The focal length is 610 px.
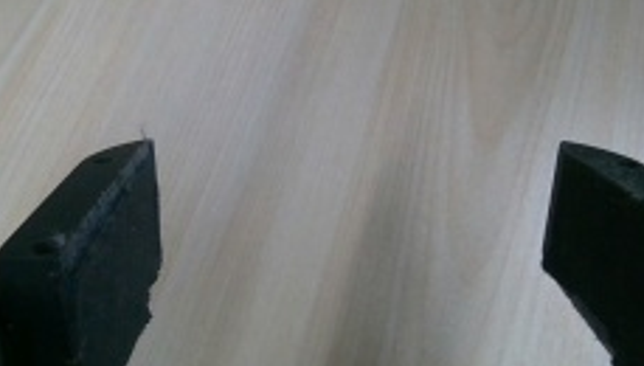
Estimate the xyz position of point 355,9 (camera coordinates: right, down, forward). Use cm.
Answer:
(1.2, -6.0, 21.0)

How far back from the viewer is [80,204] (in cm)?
7.9

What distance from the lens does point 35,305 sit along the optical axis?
0.226ft

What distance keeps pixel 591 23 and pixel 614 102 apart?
0.031 metres

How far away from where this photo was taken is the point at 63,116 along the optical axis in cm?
19.4

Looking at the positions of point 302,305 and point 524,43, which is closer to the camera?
point 302,305

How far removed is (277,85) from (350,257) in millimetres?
62

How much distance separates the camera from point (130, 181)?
0.089 m

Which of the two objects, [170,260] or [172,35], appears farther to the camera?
[172,35]

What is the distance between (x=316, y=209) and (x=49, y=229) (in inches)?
4.44

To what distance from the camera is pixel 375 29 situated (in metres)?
0.207

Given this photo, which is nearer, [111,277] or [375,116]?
[111,277]

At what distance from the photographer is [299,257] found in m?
0.176

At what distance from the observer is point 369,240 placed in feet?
0.583

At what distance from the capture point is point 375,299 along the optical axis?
17.1 centimetres

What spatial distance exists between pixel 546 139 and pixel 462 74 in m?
0.033

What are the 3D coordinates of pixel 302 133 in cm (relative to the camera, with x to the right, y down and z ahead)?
(-0.6, -1.6, 19.1)

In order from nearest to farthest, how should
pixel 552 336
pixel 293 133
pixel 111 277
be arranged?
1. pixel 111 277
2. pixel 552 336
3. pixel 293 133

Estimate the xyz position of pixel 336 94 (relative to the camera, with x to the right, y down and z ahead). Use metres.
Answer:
(0.004, -0.029, 0.197)

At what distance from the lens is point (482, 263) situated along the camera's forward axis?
0.176 m

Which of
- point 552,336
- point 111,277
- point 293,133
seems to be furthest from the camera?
point 293,133

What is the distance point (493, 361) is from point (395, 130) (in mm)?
72

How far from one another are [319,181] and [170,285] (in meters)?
0.053
